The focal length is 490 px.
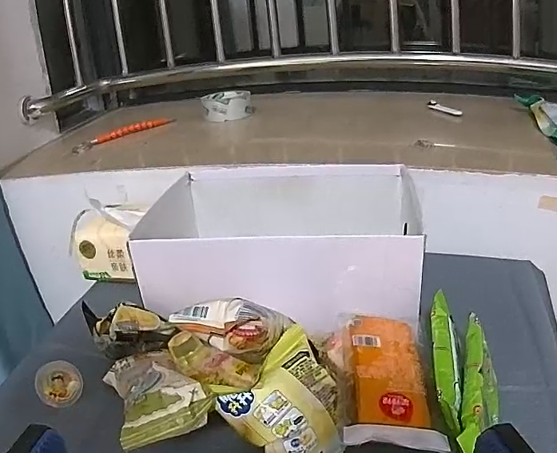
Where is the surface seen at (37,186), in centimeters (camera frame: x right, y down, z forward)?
(-40.7, -7.8, 76.6)

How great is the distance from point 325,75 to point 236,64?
23.0 cm

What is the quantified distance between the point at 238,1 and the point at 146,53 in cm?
25.7

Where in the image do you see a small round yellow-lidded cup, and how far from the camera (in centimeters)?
(59,385), 42.5 centimeters

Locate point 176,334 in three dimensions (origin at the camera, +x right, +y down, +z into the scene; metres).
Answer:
(-0.100, 0.105, 0.466)

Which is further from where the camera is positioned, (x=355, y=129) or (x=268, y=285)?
(x=355, y=129)

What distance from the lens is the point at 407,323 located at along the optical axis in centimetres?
46.6

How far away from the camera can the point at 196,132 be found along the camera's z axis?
34.33 inches

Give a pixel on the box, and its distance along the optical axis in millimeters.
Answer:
(283, 273), 459 millimeters

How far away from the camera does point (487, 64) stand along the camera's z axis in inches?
35.52

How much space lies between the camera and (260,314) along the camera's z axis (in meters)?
0.35

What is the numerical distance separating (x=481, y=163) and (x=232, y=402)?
459 mm

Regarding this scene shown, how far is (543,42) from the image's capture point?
3.068 ft

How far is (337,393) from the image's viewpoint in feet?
1.18

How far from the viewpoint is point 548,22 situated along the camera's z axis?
0.92m

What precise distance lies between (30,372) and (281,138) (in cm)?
50.0

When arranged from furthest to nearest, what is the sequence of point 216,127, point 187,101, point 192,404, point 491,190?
point 187,101, point 216,127, point 491,190, point 192,404

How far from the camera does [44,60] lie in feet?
3.24

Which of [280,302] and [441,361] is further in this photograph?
[280,302]
